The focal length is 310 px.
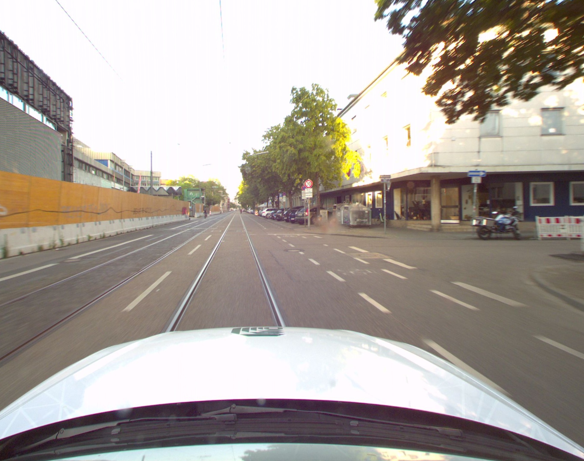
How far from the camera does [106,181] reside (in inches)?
2669

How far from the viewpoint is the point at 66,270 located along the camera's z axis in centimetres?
768

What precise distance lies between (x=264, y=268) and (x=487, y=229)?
41.3 feet

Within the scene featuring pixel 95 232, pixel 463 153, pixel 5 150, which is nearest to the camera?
pixel 95 232

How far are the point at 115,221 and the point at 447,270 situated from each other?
19.4 m

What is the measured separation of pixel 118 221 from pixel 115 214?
0.65 meters

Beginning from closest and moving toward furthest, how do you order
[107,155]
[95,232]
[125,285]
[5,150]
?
[125,285] → [95,232] → [5,150] → [107,155]

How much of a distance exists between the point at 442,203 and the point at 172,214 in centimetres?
2941

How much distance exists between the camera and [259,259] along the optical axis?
31.6ft

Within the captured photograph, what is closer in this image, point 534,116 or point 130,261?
point 130,261

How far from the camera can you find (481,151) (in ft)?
61.2

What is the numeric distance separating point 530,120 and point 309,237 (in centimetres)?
1383

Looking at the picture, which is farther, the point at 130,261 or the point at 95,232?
the point at 95,232

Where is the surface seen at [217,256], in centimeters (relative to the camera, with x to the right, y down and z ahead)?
(-252, 83, 1019)

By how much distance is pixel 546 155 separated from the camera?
18928mm

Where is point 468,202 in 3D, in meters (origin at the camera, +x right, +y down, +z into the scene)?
(10.66, -1.76, 20.96)

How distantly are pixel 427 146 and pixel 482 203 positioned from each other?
5719mm

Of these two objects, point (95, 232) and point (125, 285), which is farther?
point (95, 232)

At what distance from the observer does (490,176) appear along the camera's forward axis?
1900cm

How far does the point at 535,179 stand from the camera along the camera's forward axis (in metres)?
19.1

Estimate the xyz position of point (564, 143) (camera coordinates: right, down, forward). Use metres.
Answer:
(14.62, -4.78, 18.92)

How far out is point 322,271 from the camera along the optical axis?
7.78 m

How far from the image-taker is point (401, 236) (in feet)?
57.3
